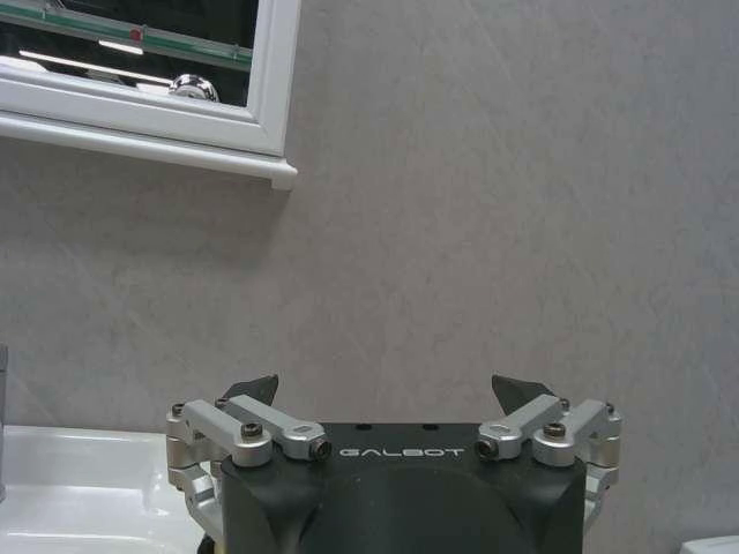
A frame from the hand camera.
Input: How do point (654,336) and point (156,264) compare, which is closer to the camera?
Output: point (156,264)
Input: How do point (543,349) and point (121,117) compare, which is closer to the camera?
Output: point (121,117)
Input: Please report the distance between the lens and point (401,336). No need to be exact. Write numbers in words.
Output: six hundred seventy-three millimetres
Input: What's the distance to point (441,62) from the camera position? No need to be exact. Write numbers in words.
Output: six hundred fourteen millimetres
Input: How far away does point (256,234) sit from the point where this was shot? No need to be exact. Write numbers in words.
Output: six hundred sixteen millimetres
